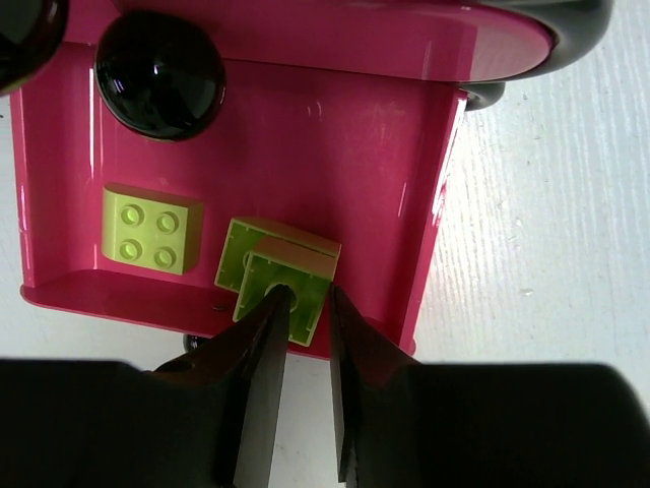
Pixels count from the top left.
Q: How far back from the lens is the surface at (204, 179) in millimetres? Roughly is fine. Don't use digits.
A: one hundred eighty-six millimetres
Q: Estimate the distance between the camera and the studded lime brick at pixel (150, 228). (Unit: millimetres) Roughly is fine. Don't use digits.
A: one hundred seventy-four millimetres
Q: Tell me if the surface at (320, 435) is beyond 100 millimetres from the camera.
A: yes
